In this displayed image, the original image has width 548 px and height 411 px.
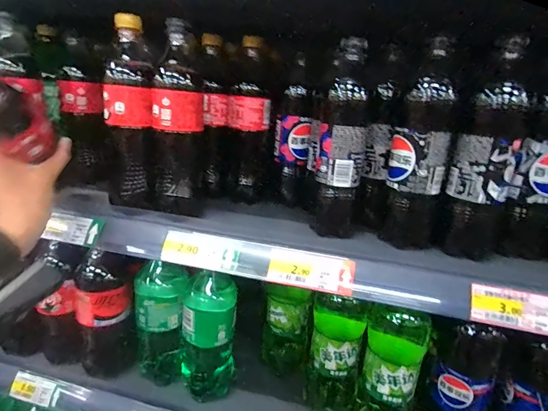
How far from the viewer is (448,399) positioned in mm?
475

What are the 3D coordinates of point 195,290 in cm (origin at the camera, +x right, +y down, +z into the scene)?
(-11.6, 12.5, 52.0)

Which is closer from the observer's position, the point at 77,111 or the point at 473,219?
the point at 473,219

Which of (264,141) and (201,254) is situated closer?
(201,254)

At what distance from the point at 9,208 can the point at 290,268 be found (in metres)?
0.306

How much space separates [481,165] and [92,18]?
1.890ft

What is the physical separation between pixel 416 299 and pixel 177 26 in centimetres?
40.8

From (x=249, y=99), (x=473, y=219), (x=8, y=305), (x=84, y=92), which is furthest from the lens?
(x=84, y=92)

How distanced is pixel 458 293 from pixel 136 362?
0.509 m

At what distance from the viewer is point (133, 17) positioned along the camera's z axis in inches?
16.55

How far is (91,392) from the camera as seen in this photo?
603 millimetres

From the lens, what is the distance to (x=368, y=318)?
0.489m

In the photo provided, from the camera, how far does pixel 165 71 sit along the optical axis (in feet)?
1.363

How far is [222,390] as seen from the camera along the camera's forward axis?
57.6cm

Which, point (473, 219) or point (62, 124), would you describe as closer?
point (473, 219)

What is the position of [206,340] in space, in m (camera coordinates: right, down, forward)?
(-0.098, 0.197, 0.514)

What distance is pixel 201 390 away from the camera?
0.578 metres

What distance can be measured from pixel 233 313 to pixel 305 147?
0.272 metres

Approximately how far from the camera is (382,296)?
0.384 metres

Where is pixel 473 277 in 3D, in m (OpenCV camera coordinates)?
(0.215, 0.077, 0.378)

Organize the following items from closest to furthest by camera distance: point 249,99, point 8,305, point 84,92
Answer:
point 8,305 → point 249,99 → point 84,92

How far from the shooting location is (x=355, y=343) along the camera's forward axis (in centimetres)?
50.4

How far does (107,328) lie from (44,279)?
0.257 meters
